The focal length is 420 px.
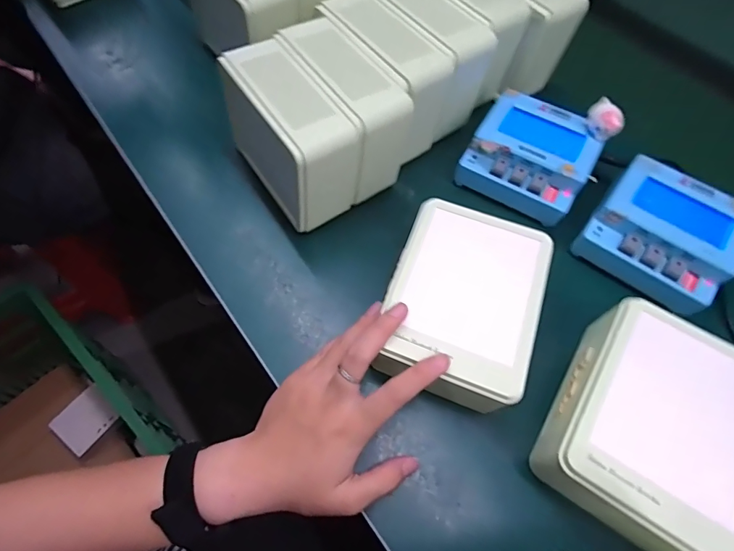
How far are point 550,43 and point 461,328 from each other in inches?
12.17

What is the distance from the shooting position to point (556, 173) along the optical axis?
391 millimetres

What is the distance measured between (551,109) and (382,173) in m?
0.173

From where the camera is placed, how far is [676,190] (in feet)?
1.282

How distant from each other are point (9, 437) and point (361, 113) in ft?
3.103

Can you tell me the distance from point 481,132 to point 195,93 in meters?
0.370

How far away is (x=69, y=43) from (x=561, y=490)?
680 millimetres

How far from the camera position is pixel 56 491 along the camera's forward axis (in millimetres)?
270

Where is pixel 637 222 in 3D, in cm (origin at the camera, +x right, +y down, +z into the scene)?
(21.7, -4.3, 37.2)

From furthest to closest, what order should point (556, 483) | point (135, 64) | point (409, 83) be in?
point (135, 64)
point (409, 83)
point (556, 483)

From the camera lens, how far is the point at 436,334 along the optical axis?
0.302 metres

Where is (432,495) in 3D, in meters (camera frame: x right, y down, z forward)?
(0.044, 0.153, 0.301)

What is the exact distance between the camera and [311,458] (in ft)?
0.900

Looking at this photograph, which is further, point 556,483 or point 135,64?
point 135,64

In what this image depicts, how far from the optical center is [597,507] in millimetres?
288

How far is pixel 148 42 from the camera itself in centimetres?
53.5

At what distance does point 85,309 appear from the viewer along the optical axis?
97.9cm

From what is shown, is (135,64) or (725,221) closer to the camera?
(725,221)

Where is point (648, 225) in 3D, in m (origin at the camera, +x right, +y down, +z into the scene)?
(0.226, -0.040, 0.372)

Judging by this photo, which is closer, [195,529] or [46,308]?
[195,529]

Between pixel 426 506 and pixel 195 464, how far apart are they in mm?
163

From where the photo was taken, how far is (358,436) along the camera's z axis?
280mm

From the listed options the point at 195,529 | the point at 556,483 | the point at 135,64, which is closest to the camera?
the point at 195,529
